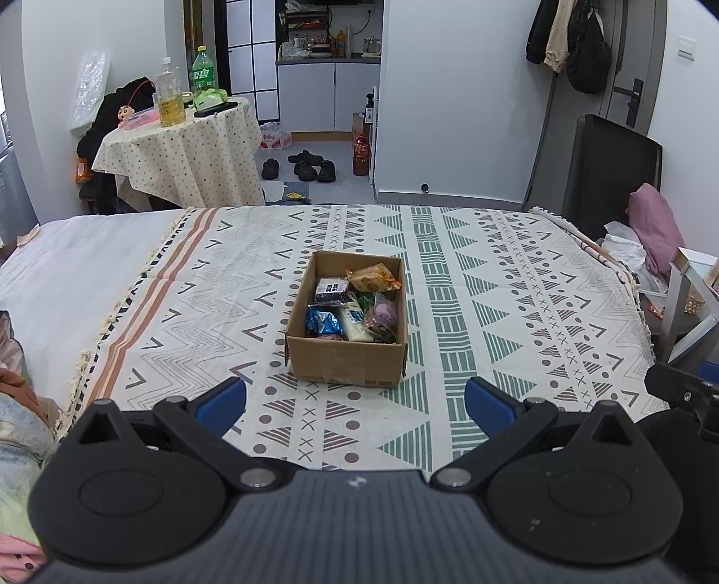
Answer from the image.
[INFO] patterned bedspread pixel: (494,292)
[INFO] depth of the spot at (244,269) (metres): 0.69
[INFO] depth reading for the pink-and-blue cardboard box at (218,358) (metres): no pink-and-blue cardboard box in view
[INFO] the spot at (499,54) camera distance (metres): 1.27
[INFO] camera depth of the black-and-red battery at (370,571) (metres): not visible
